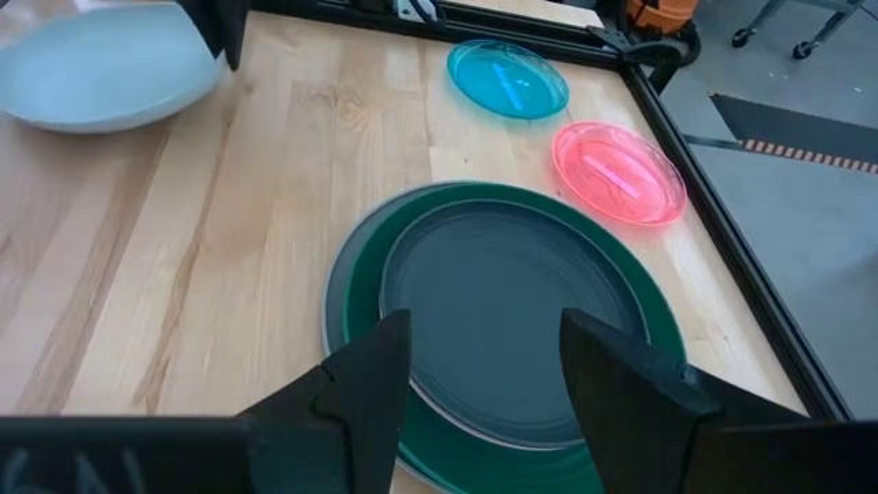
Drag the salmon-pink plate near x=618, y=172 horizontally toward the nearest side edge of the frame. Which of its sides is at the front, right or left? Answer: right
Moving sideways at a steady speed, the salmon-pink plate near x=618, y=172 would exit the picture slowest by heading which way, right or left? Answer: left
